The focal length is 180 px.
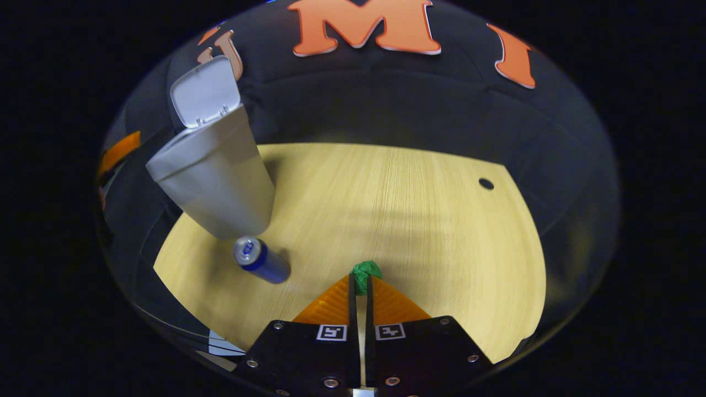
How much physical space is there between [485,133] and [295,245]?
78.7 cm

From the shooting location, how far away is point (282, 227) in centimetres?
44.7

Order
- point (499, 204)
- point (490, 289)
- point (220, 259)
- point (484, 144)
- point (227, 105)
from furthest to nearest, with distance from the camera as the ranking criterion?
1. point (484, 144)
2. point (499, 204)
3. point (220, 259)
4. point (227, 105)
5. point (490, 289)

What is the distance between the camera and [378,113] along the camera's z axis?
559 millimetres

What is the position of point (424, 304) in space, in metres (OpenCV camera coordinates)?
(0.142, 0.224, 0.286)

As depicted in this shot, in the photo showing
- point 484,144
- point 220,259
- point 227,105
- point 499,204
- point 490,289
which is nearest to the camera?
point 490,289

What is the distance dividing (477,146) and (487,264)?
1.782 feet

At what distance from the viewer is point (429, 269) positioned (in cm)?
33.9

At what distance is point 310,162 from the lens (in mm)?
653

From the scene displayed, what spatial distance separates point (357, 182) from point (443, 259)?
354mm

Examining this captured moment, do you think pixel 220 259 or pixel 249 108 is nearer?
pixel 220 259

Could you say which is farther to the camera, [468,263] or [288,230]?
[288,230]

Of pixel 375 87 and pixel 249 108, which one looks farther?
pixel 249 108

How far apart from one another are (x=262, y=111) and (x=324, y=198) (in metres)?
0.543

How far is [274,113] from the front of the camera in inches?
24.07

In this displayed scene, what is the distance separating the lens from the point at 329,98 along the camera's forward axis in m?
0.525

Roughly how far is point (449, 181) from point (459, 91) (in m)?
0.363

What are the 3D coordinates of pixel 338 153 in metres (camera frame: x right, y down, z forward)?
(-0.060, -0.234, 0.682)

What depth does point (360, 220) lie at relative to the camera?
45.3 centimetres

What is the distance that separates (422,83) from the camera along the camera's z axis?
1.340ft

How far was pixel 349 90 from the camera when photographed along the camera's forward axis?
48.2cm

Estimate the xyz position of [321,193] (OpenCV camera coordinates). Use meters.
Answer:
(-0.096, -0.038, 0.528)

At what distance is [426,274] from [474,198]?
1.079ft
